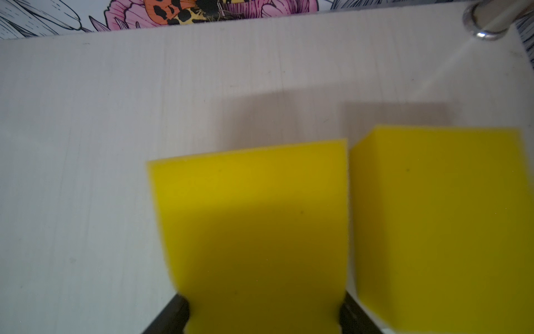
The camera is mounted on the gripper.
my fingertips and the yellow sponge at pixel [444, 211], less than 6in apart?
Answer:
yes
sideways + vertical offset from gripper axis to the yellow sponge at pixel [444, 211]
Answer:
right 3.3in; up 1.4in
